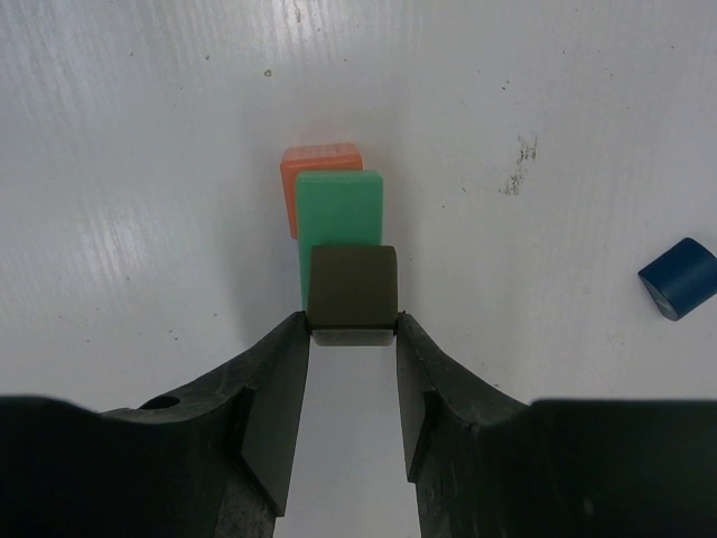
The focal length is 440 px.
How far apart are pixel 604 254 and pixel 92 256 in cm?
24.1

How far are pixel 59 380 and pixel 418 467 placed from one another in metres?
0.204

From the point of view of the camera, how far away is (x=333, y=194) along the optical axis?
147mm

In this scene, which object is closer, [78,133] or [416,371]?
[416,371]

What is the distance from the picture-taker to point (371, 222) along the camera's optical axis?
0.497ft

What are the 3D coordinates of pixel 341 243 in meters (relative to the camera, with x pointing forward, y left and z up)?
(0.153, 0.009, 0.008)

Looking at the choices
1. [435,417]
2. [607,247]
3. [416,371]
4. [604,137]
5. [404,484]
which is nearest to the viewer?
[435,417]

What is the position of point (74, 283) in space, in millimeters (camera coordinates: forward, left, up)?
(193, 130, -8)

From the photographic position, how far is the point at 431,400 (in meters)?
0.076

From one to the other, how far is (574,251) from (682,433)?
0.666 ft

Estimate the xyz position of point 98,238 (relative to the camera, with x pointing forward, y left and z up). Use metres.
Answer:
(0.186, 0.116, 0.012)

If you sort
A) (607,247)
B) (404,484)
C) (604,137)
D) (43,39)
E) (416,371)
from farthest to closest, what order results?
(404,484), (607,247), (604,137), (43,39), (416,371)

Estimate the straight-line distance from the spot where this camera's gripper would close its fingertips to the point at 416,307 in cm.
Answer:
7.7

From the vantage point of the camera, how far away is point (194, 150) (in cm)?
17.7

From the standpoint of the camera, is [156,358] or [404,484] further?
[404,484]

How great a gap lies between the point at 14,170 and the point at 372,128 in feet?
0.470

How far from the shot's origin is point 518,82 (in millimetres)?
182

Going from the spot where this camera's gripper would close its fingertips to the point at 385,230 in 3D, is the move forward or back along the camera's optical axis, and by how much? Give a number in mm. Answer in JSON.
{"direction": "forward", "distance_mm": 52}

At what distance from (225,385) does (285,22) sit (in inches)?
5.44

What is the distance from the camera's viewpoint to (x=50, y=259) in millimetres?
187

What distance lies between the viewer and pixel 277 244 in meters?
0.198

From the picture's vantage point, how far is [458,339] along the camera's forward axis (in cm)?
23.1

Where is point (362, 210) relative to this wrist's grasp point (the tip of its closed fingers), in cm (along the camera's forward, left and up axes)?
(0.1, -0.4, 3.8)

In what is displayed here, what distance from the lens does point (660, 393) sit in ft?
0.874

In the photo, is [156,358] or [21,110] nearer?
[21,110]

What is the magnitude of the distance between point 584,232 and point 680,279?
0.184 feet

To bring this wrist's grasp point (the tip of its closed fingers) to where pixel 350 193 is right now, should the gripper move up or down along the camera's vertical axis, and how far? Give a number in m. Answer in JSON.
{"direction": "up", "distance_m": 0.043}
